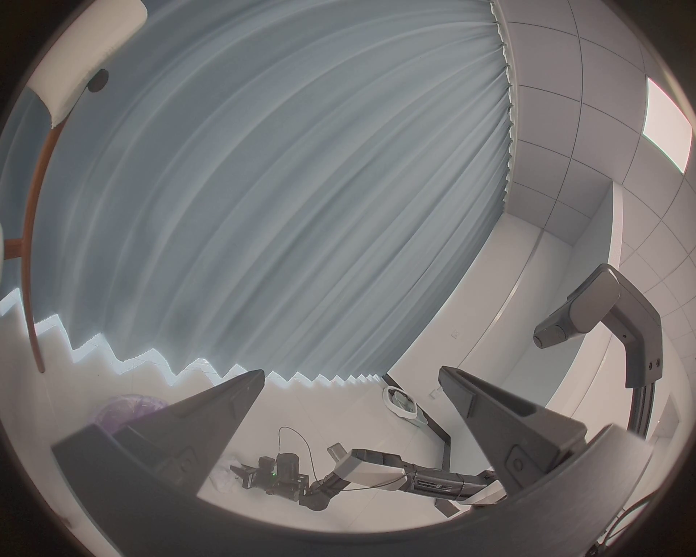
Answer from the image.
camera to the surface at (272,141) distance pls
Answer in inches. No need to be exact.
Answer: approximately 16 inches
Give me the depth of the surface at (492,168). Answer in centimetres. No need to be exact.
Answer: approximately 117 centimetres
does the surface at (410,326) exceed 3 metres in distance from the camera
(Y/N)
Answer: N
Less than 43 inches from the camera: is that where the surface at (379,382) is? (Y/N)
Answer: N
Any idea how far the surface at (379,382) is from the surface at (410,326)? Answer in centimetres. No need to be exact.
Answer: approximately 85 centimetres
